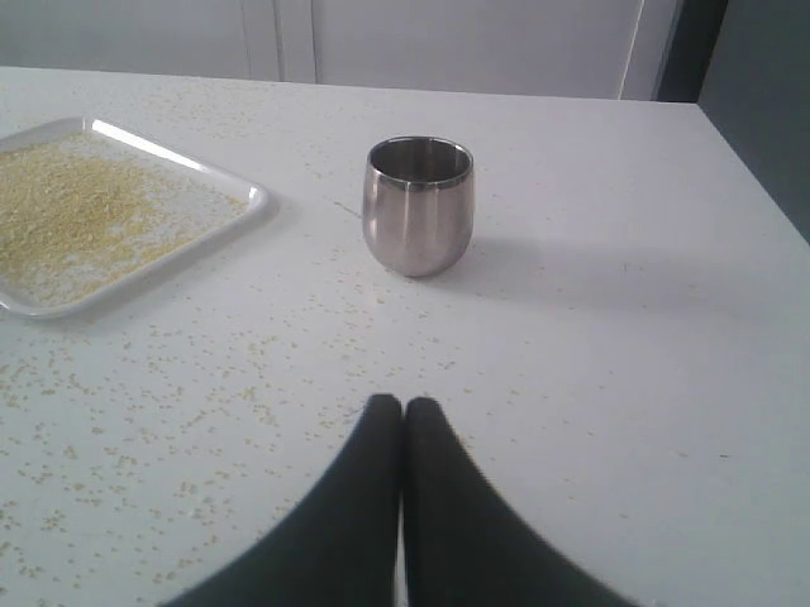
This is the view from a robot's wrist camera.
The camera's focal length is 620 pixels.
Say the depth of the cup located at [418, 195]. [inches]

Approximately 15.7 in.

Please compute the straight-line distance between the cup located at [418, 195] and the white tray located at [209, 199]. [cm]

Just about 22.0 cm.

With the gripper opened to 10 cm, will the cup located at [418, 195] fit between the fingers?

yep

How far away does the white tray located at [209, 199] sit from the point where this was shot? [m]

I'd estimate 0.532 m.

